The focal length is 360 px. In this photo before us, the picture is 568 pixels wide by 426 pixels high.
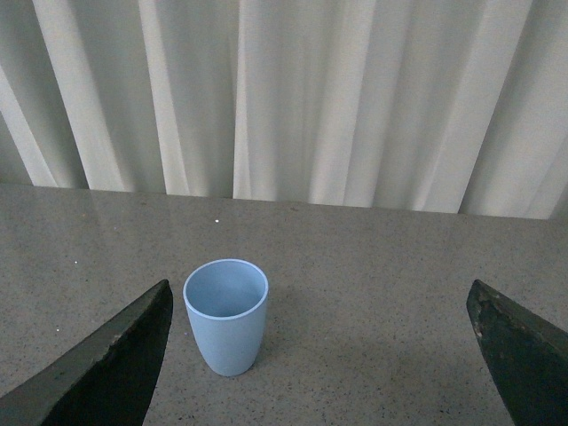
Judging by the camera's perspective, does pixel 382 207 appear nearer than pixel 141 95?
No

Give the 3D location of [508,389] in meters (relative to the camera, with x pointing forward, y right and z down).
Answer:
(0.083, 0.053, 0.040)

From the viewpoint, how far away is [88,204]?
2.133ft

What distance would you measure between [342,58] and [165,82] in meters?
0.275

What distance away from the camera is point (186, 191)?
676 mm

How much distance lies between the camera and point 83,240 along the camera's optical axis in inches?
21.83

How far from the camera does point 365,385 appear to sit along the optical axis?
1.170ft

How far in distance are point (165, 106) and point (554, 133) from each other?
0.622m

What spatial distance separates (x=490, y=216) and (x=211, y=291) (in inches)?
21.80

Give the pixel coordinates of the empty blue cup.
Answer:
[224,316]

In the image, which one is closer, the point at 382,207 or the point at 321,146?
the point at 321,146

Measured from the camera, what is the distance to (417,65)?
0.549 meters

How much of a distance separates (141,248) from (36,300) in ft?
0.480

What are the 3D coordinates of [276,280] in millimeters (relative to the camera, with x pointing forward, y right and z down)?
(489, -10, 86)

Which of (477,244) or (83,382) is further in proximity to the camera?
(477,244)

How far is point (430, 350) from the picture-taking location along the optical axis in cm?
39.5

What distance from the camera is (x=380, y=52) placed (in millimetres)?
523

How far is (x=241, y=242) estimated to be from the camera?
56.3 centimetres
